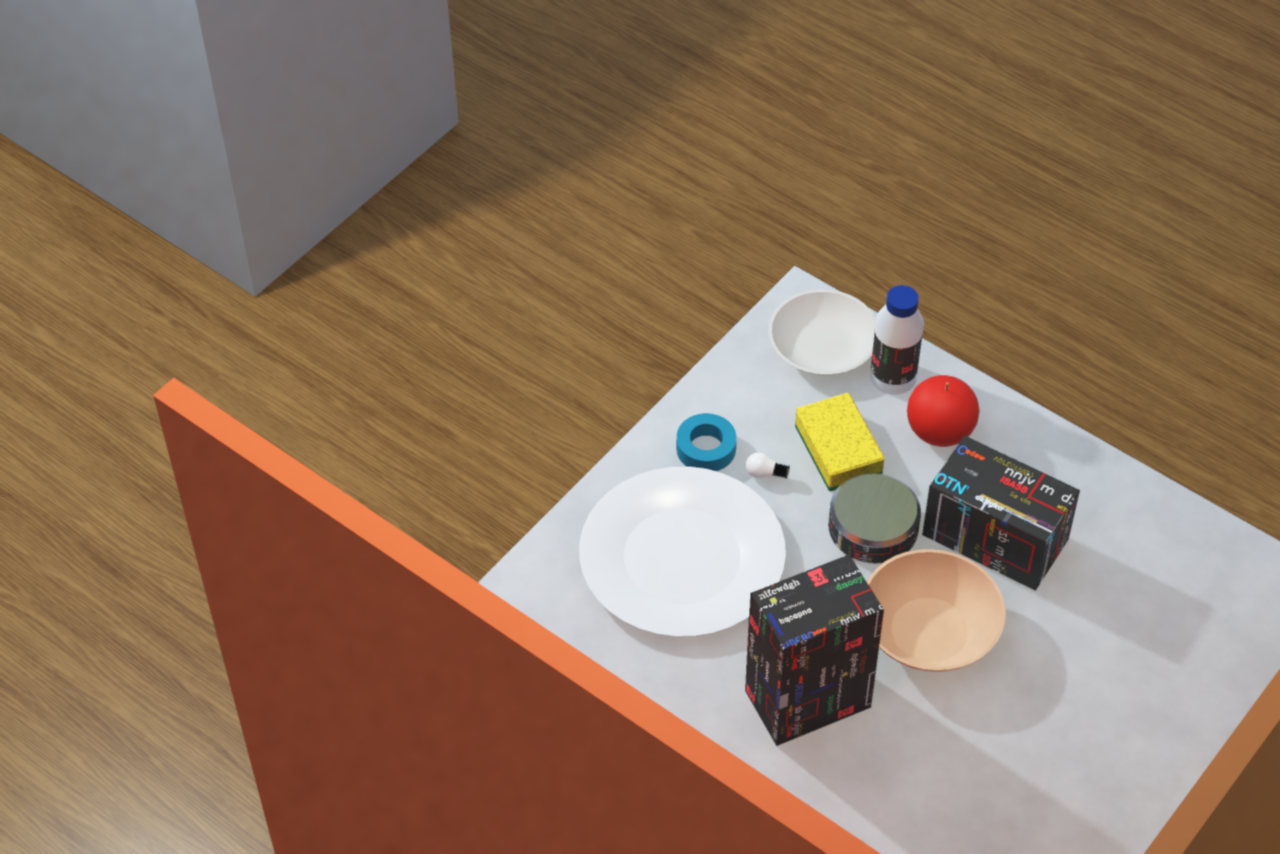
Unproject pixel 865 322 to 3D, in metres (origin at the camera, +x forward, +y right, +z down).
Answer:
(2.403, 0.225, -0.104)

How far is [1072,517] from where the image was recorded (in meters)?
2.222

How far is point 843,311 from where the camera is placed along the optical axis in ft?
7.932

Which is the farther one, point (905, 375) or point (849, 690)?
point (905, 375)

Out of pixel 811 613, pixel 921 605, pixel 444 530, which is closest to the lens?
pixel 811 613

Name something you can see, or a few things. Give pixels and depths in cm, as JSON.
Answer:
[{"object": "plate", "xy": [681, 550], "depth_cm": 224.7}, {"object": "bulb", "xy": [765, 467], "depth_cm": 228.7}]

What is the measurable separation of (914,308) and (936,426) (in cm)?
11.4

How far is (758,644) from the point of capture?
206.3 cm

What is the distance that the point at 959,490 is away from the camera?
7.200 ft

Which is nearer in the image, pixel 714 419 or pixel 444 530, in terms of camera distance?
pixel 714 419

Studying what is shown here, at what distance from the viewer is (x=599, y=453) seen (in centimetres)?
343.8

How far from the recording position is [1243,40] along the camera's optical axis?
3.954 meters

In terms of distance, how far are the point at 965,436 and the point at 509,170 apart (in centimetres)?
168.2

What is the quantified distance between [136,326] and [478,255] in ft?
1.717

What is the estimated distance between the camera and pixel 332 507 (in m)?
1.608

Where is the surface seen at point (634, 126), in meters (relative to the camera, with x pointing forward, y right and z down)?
(3.841, -0.009, -0.480)

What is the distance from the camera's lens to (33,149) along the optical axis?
379.4 cm

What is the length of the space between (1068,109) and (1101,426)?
2.116 ft
